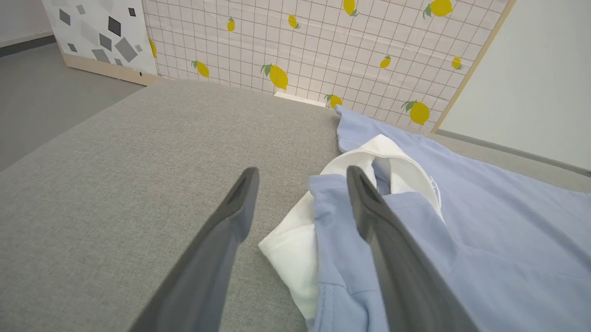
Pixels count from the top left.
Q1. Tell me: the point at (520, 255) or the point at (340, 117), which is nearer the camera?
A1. The point at (520, 255)

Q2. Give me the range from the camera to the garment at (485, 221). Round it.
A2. ~26 cm

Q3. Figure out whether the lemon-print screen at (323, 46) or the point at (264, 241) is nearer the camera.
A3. The point at (264, 241)

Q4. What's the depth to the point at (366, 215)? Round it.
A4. ~8 cm

